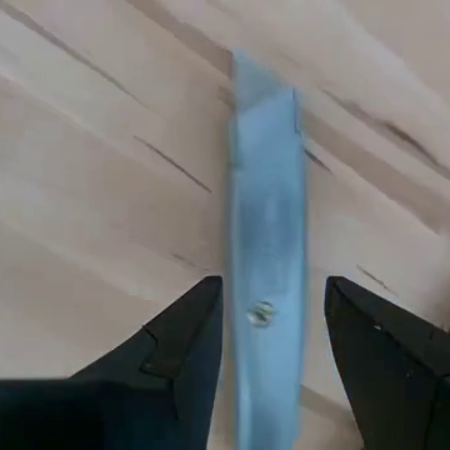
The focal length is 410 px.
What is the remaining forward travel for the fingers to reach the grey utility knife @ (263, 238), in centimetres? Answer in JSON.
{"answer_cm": 4.4}
